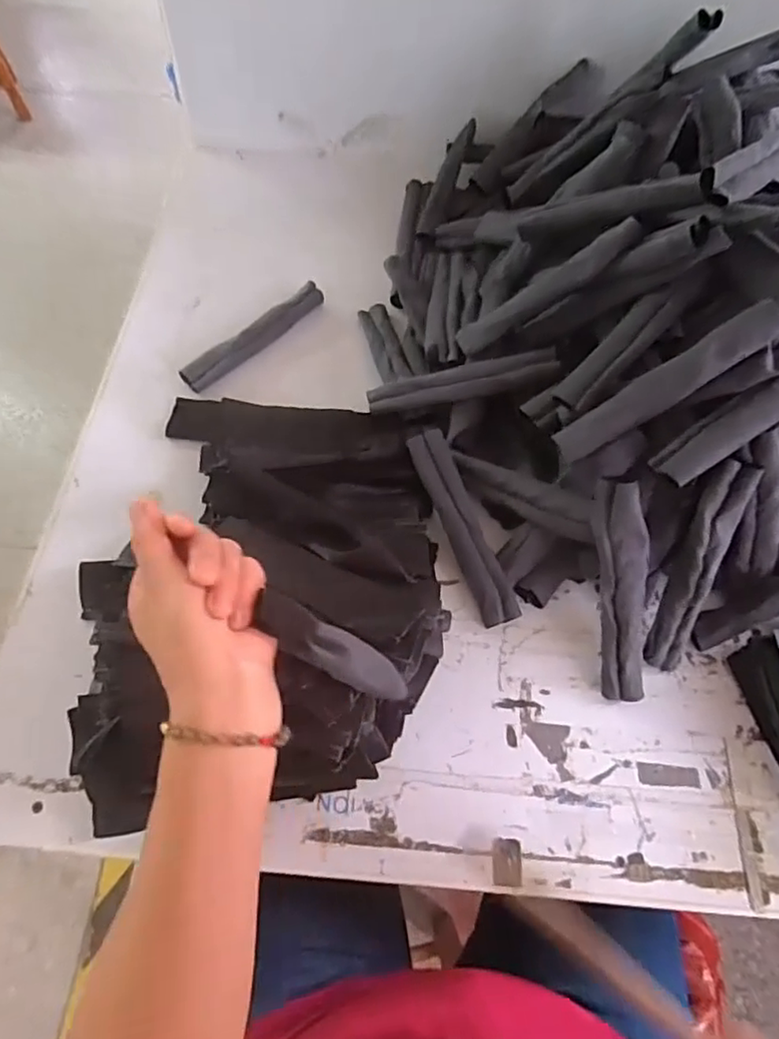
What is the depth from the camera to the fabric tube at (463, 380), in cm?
61.2
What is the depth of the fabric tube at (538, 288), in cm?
58.2
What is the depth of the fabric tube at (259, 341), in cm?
69.2
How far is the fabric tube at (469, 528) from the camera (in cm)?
57.7
